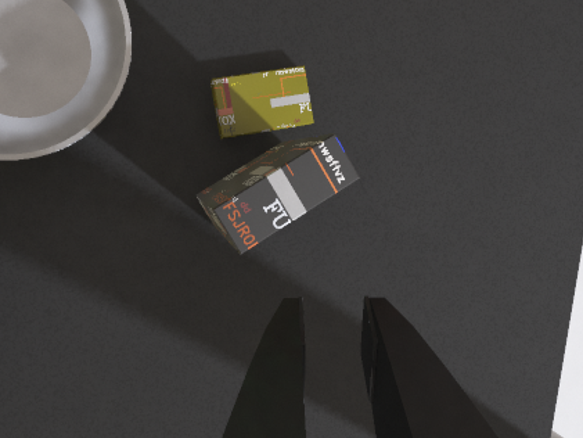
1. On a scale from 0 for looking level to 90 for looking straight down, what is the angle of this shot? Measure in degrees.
76°
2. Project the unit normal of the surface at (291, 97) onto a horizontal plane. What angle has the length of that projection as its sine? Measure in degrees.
0°
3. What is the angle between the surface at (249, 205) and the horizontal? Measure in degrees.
0°
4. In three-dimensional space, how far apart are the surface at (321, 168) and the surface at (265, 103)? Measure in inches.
4.6 in
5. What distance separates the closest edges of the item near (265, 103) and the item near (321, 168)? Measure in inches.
0.3 in
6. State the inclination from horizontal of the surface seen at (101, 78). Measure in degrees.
48°
